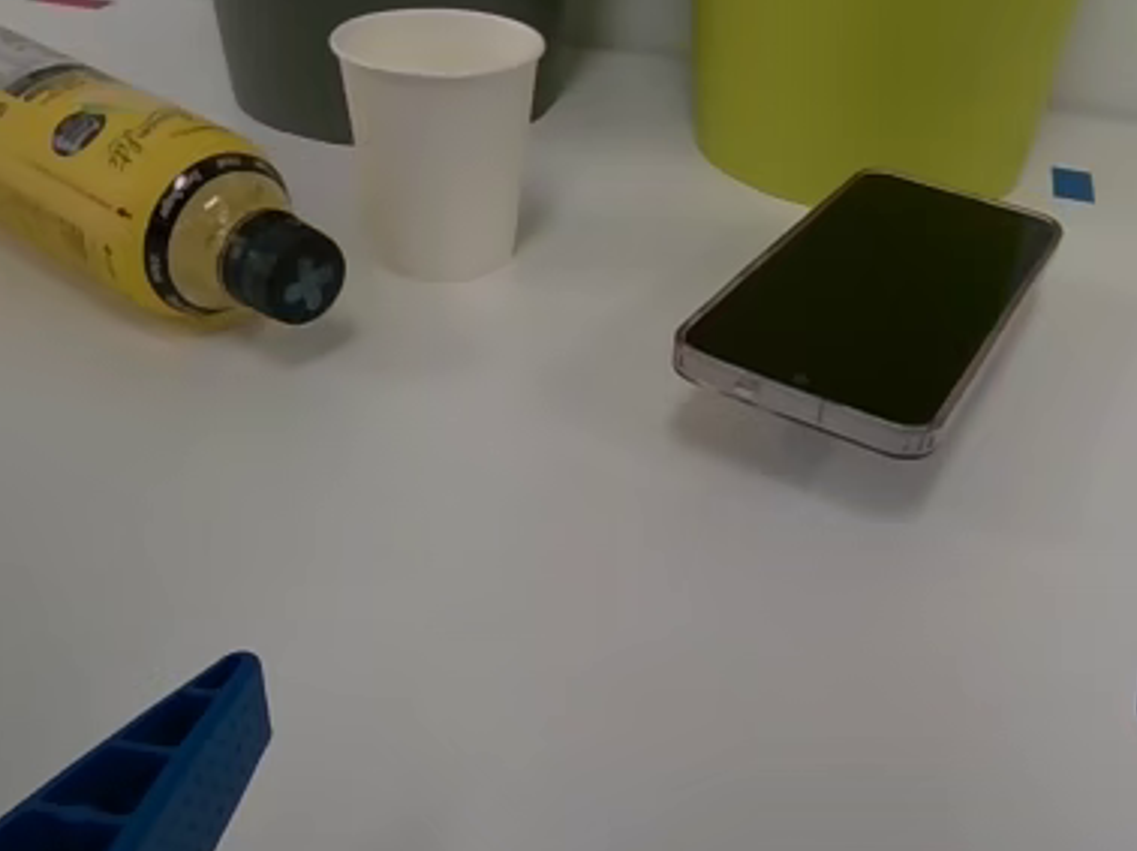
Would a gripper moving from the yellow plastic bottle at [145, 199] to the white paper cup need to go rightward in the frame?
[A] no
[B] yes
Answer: B
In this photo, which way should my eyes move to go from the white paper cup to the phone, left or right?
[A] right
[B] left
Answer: A
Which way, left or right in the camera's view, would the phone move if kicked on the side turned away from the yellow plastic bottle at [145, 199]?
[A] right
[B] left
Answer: B
